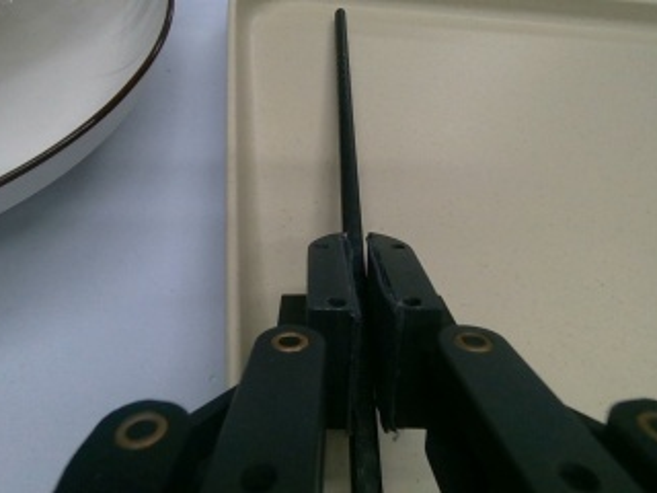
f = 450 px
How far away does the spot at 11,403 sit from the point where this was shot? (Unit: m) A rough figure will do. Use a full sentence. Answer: The spot at 11,403 appears at a camera distance of 0.09 m.
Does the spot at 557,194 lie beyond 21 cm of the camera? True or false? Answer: false
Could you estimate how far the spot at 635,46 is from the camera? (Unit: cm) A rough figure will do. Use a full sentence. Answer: The camera sees the spot at 635,46 at a depth of 22 cm.
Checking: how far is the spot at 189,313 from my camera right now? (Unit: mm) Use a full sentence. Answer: The estimated depth of the spot at 189,313 from the camera is 108 mm.
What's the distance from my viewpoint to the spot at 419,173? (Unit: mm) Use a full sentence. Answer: The spot at 419,173 appears at a camera distance of 146 mm.
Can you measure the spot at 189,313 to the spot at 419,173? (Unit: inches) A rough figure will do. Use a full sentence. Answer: The actual distance between the spot at 189,313 and the spot at 419,173 is close to 3 in.
